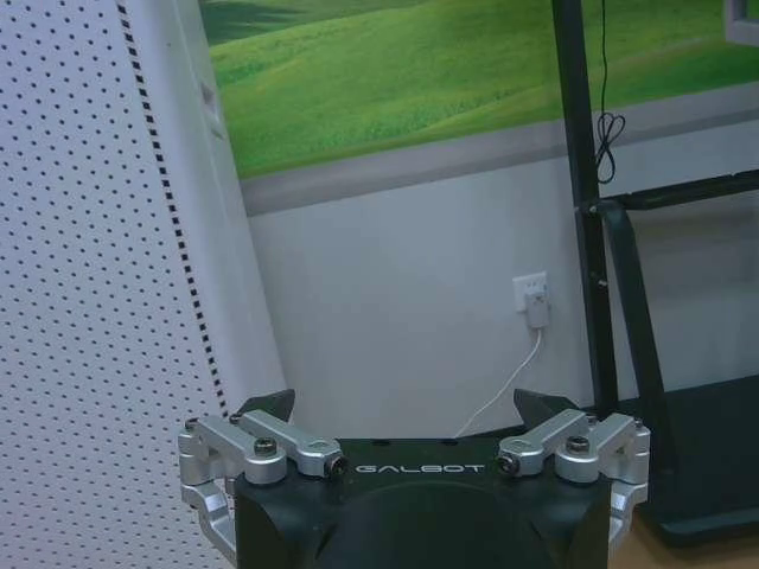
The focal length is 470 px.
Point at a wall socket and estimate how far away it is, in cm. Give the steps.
Location: (530, 283)
Edge pixels: (515, 293), (547, 290)
Size in pixels = sqrt((547 - 515)**2 + (293 - 290)**2) = 32 px
Real size ~ 7.5 cm
Distance from the camera = focal length * real size / size in pixels = 470 * 7.5 / 32 = 110.2 cm
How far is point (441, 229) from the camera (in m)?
1.077
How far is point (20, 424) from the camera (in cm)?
53.5
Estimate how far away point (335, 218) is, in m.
1.055
